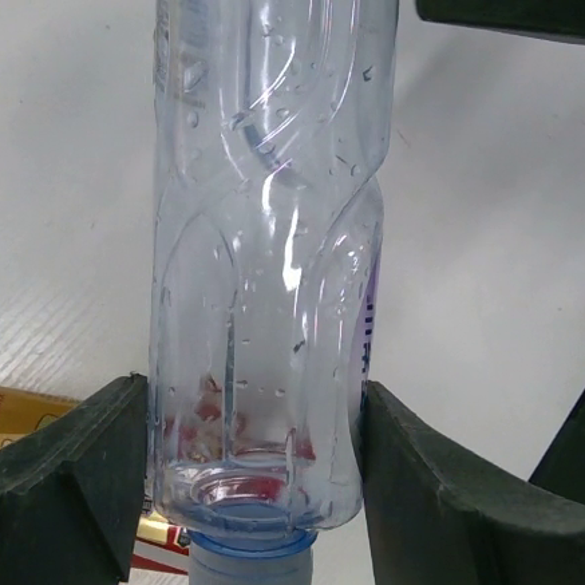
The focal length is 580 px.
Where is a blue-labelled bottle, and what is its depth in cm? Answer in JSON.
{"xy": [273, 74], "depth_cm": 11.3}
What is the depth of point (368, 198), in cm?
12.4
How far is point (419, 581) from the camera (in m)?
0.085
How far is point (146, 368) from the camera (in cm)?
31.0
